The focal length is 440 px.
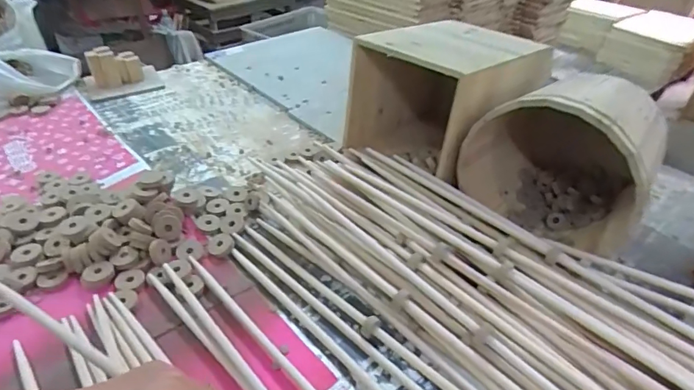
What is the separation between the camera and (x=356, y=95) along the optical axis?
0.730 m

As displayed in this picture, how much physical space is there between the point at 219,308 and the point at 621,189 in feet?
1.973

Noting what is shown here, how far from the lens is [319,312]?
1.787 ft

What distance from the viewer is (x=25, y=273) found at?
22.26 inches

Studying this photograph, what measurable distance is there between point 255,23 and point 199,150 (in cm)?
181.3

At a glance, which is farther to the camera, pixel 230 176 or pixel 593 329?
pixel 230 176

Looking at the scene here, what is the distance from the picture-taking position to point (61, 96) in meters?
0.971

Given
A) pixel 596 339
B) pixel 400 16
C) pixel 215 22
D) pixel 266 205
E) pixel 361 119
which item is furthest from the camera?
pixel 215 22

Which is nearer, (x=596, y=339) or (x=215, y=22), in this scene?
(x=596, y=339)

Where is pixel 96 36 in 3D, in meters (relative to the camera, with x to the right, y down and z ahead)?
(-1.267, -0.804, 2.228)

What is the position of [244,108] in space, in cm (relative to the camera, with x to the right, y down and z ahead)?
(-22.5, -18.9, 96.3)

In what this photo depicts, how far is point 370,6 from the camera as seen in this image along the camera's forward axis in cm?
128.7

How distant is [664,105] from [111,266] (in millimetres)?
2555

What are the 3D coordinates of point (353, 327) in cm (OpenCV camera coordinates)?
(0.8, 15.8, 52.6)

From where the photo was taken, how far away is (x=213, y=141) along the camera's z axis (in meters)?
0.869

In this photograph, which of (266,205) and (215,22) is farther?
(215,22)

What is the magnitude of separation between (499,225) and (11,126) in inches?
37.09

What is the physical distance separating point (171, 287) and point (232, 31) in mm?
2258

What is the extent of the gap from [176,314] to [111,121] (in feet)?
1.899

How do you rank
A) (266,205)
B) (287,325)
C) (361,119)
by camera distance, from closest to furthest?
(287,325), (266,205), (361,119)

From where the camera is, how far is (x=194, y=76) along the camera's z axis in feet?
3.546

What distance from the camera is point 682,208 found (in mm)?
714

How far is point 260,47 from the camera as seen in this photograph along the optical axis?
3.859ft
